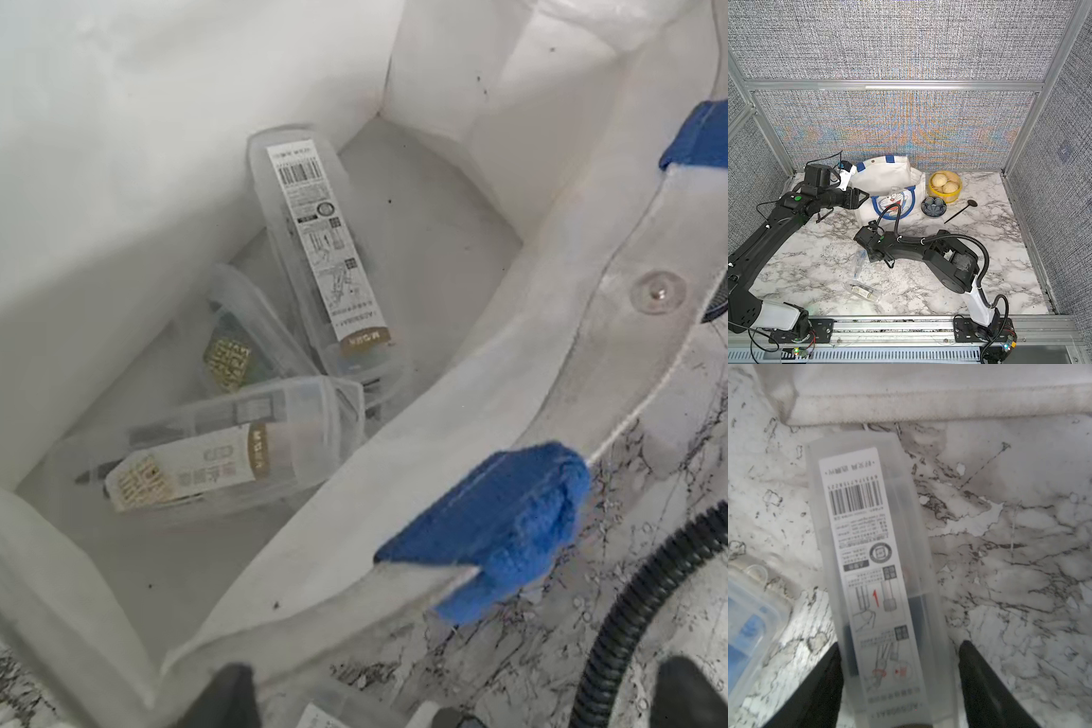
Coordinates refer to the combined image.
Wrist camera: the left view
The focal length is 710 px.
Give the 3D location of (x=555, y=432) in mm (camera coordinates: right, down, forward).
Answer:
(45, 14, 161)

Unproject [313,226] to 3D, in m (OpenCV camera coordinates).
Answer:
(-0.022, -0.062, 0.340)

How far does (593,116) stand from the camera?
12.03 inches

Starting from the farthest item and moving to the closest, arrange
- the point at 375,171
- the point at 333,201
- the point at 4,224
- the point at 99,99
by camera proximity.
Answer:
the point at 375,171 > the point at 333,201 > the point at 99,99 > the point at 4,224

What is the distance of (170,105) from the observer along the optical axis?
0.990 ft

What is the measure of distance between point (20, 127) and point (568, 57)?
0.212 m

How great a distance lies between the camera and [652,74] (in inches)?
10.14

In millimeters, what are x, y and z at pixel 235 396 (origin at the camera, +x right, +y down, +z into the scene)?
(-52, 12, 315)

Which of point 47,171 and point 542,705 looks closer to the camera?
point 47,171

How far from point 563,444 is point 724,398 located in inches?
12.99

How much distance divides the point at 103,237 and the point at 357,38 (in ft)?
0.480

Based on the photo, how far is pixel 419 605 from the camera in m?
0.134

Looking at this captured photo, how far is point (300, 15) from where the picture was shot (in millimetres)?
300

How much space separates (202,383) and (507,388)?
0.675 feet

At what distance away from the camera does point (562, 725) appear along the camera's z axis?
34.8cm

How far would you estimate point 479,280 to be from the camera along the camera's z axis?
0.410 meters

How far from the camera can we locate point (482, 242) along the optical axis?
0.418 metres

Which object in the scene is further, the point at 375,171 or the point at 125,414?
the point at 375,171

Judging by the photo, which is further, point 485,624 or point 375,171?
point 375,171

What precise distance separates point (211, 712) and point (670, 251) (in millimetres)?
154

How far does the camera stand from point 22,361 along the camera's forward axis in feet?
0.983

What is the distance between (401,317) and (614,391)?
23.1 cm

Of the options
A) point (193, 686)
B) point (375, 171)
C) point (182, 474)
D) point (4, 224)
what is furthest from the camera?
point (375, 171)
